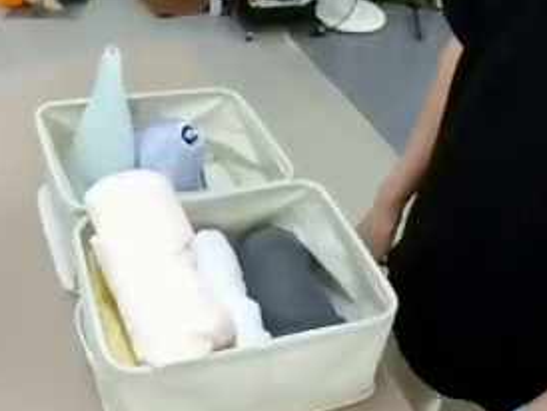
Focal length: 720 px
(1) depth of the dark grey towel seen at x=284, y=280
Solution: 0.78 m
(2) What depth would a depth sensor at the camera report for pixel x=338, y=124?
Solution: 2.83 m
(3) Could you estimate how far pixel x=298, y=88 is from the camera?
Solution: 3.01 m
(4) Report the depth value at pixel x=302, y=64.
Solution: 3.19 m
(5) So is pixel x=396, y=36 further from the camera than 4.6 m, would you say? Answer yes or no.
Solution: no
